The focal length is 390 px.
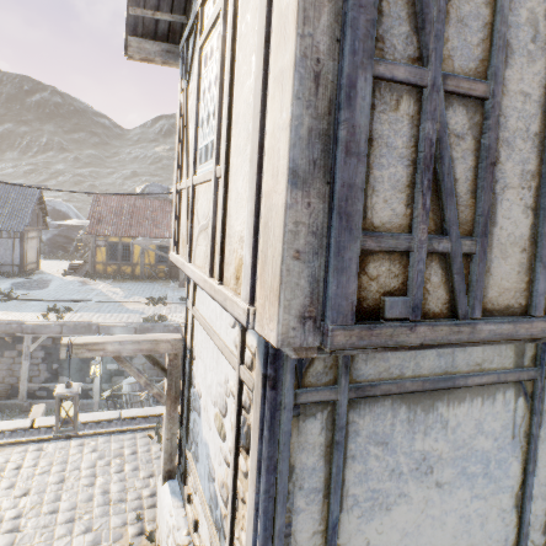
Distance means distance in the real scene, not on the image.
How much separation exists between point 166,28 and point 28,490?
7.63 meters

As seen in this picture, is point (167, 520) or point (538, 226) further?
point (167, 520)

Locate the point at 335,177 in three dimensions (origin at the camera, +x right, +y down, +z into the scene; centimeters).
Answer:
(32, -50, 203)

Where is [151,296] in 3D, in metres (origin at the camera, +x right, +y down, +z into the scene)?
(-6.42, 1.20, 20.46)

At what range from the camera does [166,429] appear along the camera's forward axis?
548cm

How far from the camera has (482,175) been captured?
238 cm

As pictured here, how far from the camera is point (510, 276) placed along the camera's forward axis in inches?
103

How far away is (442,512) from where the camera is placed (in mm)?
3533

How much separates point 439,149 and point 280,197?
95cm

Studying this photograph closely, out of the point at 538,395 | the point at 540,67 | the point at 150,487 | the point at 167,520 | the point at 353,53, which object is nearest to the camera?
the point at 353,53

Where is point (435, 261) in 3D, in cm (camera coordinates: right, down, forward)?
(94, -8, 237)

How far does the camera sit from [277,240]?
210 centimetres

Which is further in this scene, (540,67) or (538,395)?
(538,395)

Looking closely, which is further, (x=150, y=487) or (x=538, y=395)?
(x=150, y=487)

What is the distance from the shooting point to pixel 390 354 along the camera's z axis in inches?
122

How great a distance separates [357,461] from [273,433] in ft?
2.49

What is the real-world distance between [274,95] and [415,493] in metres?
3.20

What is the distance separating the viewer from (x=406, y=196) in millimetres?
2221

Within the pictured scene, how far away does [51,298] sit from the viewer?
19.4 meters

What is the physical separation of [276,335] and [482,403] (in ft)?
7.76

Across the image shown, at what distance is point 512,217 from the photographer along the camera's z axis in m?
2.55

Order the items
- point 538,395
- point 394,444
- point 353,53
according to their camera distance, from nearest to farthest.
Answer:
point 353,53 → point 394,444 → point 538,395

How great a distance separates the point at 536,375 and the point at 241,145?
3219 mm
